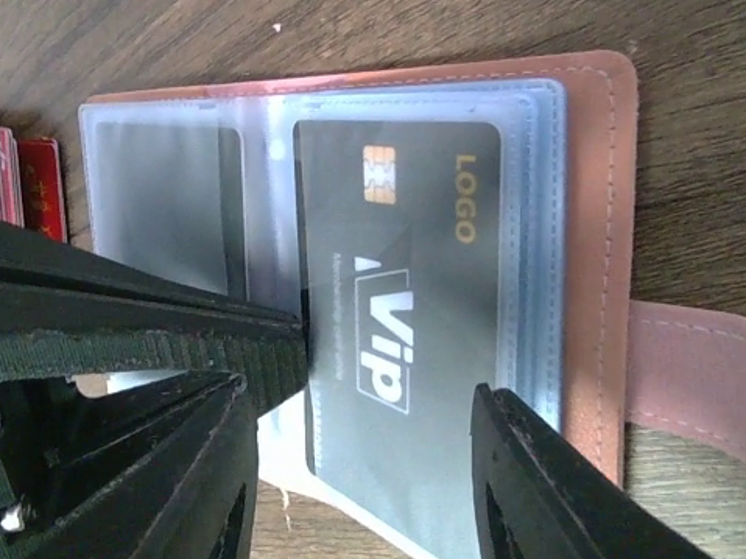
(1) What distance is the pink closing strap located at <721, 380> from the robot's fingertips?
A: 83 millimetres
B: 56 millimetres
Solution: B
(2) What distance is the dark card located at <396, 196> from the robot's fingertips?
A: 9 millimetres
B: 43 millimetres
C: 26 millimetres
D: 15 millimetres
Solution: B
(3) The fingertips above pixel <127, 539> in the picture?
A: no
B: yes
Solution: B
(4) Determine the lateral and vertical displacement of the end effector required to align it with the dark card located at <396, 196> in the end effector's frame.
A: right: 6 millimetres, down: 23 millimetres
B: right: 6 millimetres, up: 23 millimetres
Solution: B
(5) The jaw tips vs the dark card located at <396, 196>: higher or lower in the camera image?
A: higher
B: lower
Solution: B
